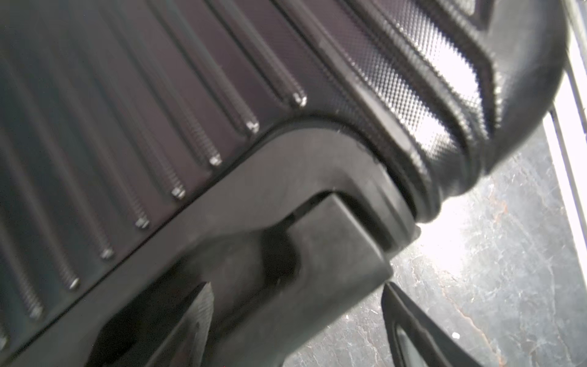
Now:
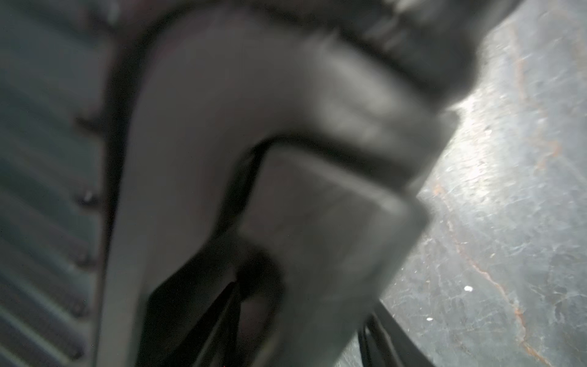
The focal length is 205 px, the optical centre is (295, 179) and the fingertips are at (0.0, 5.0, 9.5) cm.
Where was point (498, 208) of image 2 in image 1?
[472, 254]
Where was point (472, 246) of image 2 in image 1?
[455, 290]
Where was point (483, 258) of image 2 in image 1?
[465, 302]
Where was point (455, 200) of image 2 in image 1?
[437, 243]
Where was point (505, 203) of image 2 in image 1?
[476, 250]
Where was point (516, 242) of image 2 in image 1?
[490, 288]
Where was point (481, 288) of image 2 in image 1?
[467, 335]
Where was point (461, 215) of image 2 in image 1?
[443, 258]
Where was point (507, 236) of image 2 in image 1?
[482, 281]
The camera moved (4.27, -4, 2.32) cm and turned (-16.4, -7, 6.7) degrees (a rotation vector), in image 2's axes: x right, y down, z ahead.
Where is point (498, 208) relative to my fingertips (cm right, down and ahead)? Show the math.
In image 1: (472, 254)
Lens distortion: small, but non-square pixels can throw off triangulation
Estimated depth ≈ 21.6 cm
Right of the camera ≈ 21.5 cm
Down from the camera ≈ 2.9 cm
Offset = (right, down, depth) - fingertips = (21.5, 2.9, 21.6) - (0.0, 5.0, 9.5) = (21.5, -2.1, 12.1) cm
Between the fingers? no
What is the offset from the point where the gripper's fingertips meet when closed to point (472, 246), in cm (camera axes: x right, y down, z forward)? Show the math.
In image 1: (455, 290)
Lens distortion: small, but non-square pixels can throw off triangulation
Estimated depth ≈ 23.0 cm
Right of the camera ≈ 20.0 cm
Down from the camera ≈ 7.1 cm
Offset = (right, down, depth) - fingertips = (20.0, 7.1, 23.0) - (0.0, 5.0, 9.5) = (20.0, 2.1, 13.5) cm
Between the fingers? no
